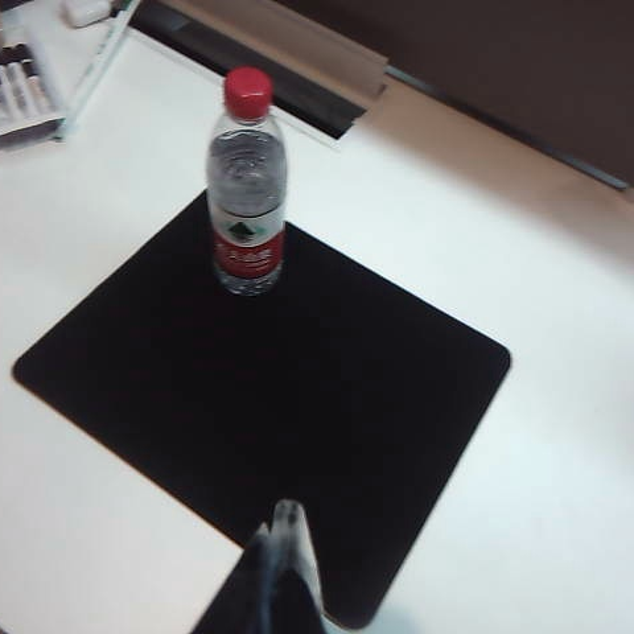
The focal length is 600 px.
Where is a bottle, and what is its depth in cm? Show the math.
Pixel: (247, 164)
Edges: (208, 181), (285, 181)
Span in pixels = 285 - 208 = 77 px
Physical span ≈ 5.9 cm
Distance from the camera = focal length · physical span / span in pixels = 600 · 5.9 / 77 = 46.0 cm
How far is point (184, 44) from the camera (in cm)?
76.3
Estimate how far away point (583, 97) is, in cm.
63.6
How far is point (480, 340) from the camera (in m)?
0.579
